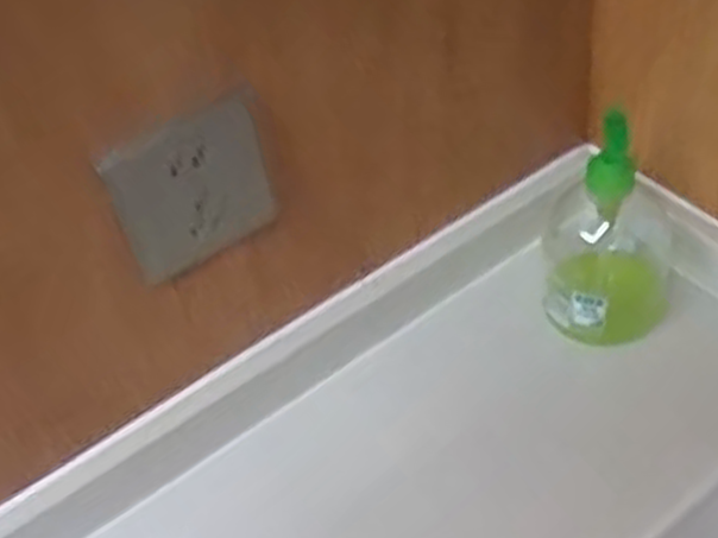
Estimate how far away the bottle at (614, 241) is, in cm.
62.3
